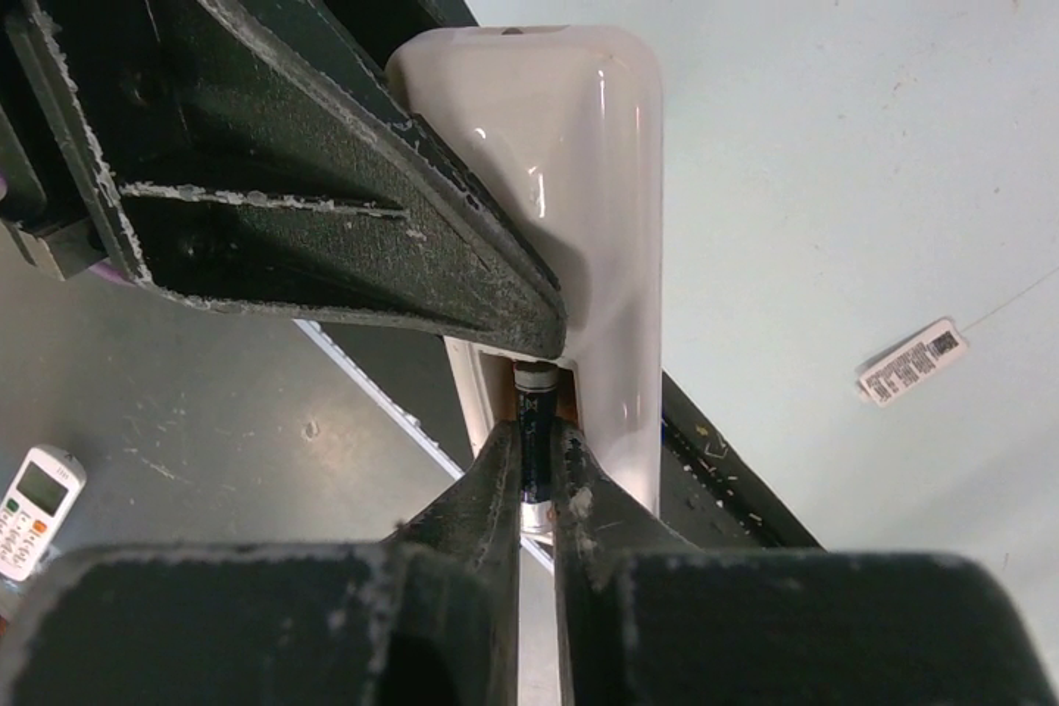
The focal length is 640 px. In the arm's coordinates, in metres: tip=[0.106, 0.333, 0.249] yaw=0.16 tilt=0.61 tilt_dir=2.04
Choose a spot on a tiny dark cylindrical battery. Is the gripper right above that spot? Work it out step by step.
Tiny dark cylindrical battery: pixel (533, 374)
Going straight down, the gripper lands at: (623, 264)
Offset right in the image ~ 0.001 m
Offset up in the image ~ 0.018 m (as if seen from straight overhead; perspective puts the point's pixel below the landing spot)
Image right, in the arm's axes = (cos(yaw), sin(yaw)) = (cos(0.16), sin(0.16)) = (0.987, 0.159)
Image up, in the arm's axes = (-sin(yaw), cos(yaw)) = (-0.159, 0.987)
Move = offset right * image right + offset up * image up = 0.001 * (0.987, 0.159) + 0.018 * (-0.159, 0.987) = (-0.002, 0.018) m
New position = tip + move = (0.106, 0.333) + (-0.002, 0.018) = (0.104, 0.351) m
Distance to move = sqrt((-0.002)**2 + 0.018**2) = 0.018 m
Lined up (within 0.02 m)? 0.018 < 0.02, so yes
